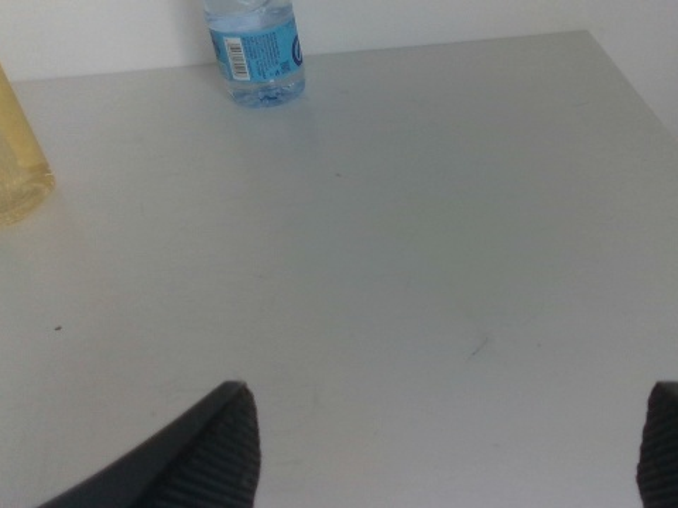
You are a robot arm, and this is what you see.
required lateral move for the bottle located at 250,23 - left
the bottle located at 250,23 forward offset from fingertips along the tool axis - 41.3 centimetres
the bottle located at 250,23 up/down from approach axis (gripper frame) - up by 6.6 centimetres
